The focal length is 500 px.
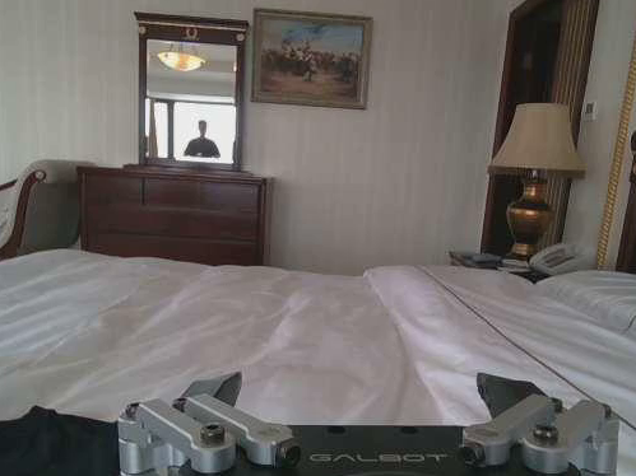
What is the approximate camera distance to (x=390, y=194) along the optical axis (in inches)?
143.65

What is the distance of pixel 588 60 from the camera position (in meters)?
2.37

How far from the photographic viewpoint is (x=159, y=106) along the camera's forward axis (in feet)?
11.57

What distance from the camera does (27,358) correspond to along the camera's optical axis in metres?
0.82

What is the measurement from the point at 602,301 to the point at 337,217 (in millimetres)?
2426

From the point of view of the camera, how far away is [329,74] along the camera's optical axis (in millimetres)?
3529

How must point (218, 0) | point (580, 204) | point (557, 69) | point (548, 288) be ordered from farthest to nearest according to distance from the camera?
point (218, 0)
point (557, 69)
point (580, 204)
point (548, 288)

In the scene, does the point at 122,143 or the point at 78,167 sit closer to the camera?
the point at 78,167

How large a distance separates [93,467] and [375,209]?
3.22m

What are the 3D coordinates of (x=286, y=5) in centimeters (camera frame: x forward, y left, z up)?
(347.7, 21.2, 157.1)

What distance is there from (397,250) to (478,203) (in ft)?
2.27

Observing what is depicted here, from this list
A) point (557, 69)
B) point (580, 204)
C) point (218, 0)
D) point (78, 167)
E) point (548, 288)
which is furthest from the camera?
point (218, 0)

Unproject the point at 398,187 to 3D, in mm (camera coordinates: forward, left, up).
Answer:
(3643, -586, 361)

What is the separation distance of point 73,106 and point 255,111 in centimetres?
125.5

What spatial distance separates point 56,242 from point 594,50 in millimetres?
3261

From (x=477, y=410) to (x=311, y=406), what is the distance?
0.24 metres

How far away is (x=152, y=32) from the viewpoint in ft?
11.31

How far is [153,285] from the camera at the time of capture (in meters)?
1.32

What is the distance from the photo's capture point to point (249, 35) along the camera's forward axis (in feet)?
11.45

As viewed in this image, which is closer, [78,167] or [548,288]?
[548,288]

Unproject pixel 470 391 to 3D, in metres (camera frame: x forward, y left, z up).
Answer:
(0.729, -0.230, -0.232)

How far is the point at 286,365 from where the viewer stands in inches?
33.39

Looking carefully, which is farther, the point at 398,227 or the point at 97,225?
the point at 398,227
